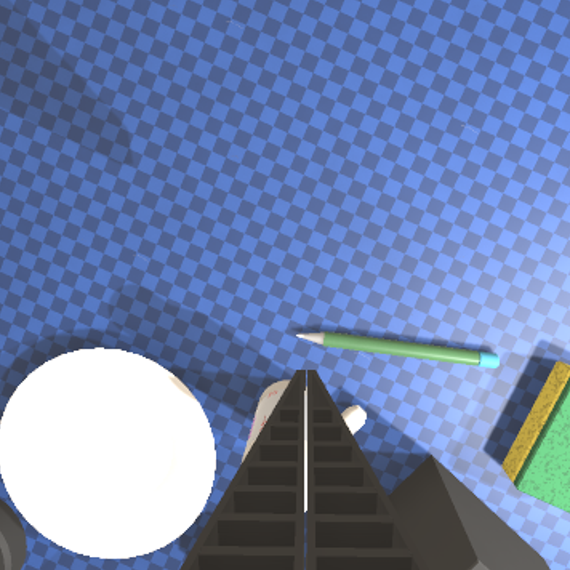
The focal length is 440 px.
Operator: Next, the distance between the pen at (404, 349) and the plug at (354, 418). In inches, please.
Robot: distance from the pen at (404, 349) to the plug at (354, 418) is roughly 2.4 inches
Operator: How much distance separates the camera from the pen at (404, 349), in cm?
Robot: In this image, the depth of the pen at (404, 349) is roughly 30.7 centimeters.
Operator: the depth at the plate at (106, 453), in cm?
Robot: Relative to the camera, the plate at (106, 453) sits at a depth of 34.7 centimeters.
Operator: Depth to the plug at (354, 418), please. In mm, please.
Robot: Along the camera's viewing axis, the plug at (354, 418) is 320 millimeters out.
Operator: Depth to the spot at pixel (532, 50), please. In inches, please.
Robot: In this image, the depth of the spot at pixel (532, 50) is roughly 10.6 inches.
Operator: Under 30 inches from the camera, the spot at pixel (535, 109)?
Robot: Yes.
